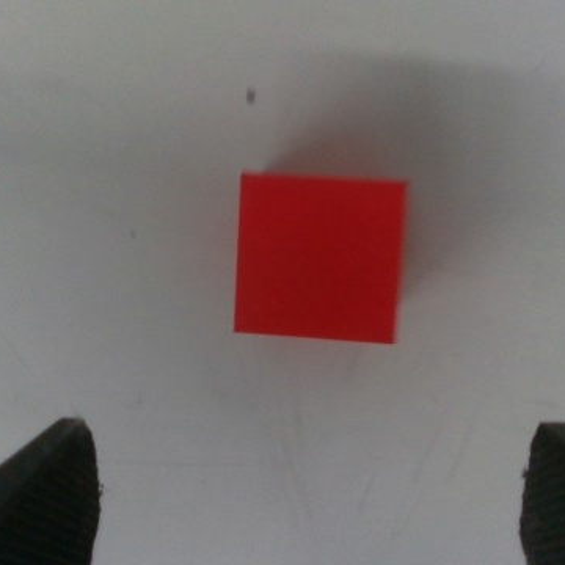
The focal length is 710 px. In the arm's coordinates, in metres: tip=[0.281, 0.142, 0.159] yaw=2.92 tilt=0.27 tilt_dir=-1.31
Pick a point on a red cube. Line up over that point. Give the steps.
Red cube: pixel (322, 225)
Where the gripper would land: (335, 347)
Gap right in the image ≈ -0.005 m
Gap up in the image ≈ 0.037 m
Image right, in the arm's axes = (cos(yaw), sin(yaw)) = (cos(2.92), sin(2.92)) = (-0.976, 0.220)
Image up, in the arm's axes = (-sin(yaw), cos(yaw)) = (-0.220, -0.976)
Move = gap right × image right + gap up × image up = -0.005 × (-0.976, 0.220) + 0.037 × (-0.220, -0.976) = (-0.003, -0.037) m
Goal = tip + move = (0.281, 0.142) + (-0.003, -0.037) = (0.278, 0.105) m
Length of the move = √((-0.003)² + (-0.037)²) = 0.037 m
Lined up before moving (within 0.02 m)? 0.037 ≥ 0.02, so no
